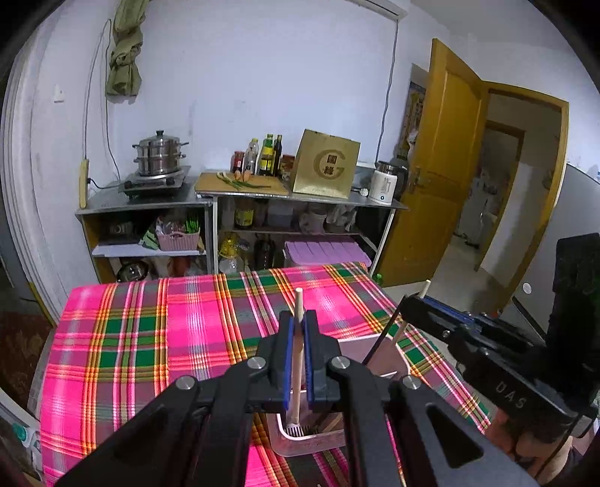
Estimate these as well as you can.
What's the distance from my viewpoint to the gold box @ (x=326, y=165)? -> 1028 mm.
Find the depth of the kettle @ (x=384, y=184). -> 1164 mm.
If you measured from the camera, how much farther would the steamer pot @ (x=160, y=154) be than the plaid tablecloth @ (x=150, y=337)? -> 550 mm.
Say which is nearer to the lens: the pink utensil basket @ (x=311, y=446) or the yellow door @ (x=439, y=169). -> The pink utensil basket.
Please tell me whether the spot at (x=347, y=336) or the spot at (x=375, y=120) is farther from the camera. -> The spot at (x=375, y=120).
